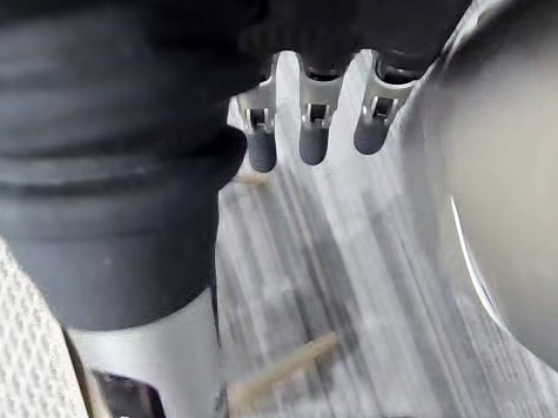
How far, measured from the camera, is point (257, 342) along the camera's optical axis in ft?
2.60

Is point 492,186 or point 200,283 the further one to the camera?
point 492,186

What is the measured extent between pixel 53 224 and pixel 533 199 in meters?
0.11

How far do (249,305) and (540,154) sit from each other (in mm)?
765

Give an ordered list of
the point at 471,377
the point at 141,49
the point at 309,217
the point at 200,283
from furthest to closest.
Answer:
the point at 309,217, the point at 471,377, the point at 200,283, the point at 141,49

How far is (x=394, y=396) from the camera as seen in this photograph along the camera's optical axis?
2.048 ft

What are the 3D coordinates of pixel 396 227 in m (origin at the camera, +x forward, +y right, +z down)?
(0.626, 0.213, 0.033)

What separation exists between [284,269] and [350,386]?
259 mm

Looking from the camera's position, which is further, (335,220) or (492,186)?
(335,220)

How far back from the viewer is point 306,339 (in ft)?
2.38

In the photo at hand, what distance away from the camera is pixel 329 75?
0.415ft

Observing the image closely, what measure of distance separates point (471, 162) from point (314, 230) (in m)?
0.61

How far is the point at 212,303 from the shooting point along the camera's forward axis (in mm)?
70

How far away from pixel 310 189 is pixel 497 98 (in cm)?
62.5

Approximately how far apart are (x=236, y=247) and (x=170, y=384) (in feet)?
2.52

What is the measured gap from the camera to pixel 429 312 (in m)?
0.59

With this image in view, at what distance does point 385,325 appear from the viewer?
634mm

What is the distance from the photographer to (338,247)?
687mm

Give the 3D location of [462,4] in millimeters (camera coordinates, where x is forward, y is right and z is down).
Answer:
(66, 35, -40)

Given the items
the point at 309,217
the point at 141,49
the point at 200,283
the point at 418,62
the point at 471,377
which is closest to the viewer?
the point at 141,49

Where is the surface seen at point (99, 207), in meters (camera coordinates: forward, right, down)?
(0.047, -0.023, 0.000)

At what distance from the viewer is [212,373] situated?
7.2cm

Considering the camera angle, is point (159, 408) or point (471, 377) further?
point (471, 377)
